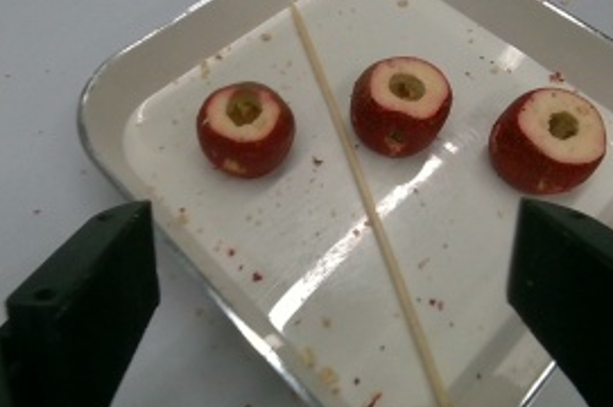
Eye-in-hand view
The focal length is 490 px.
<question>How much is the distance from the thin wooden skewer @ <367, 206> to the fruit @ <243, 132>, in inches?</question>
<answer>1.7 inches</answer>
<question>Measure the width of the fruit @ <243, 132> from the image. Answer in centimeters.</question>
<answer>2.8 centimeters</answer>
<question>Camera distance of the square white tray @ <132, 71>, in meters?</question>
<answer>0.160 meters</answer>
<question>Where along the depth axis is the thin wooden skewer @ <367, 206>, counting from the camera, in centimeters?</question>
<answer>14.7 centimeters</answer>
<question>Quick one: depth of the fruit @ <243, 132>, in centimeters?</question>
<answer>14.0 centimeters</answer>
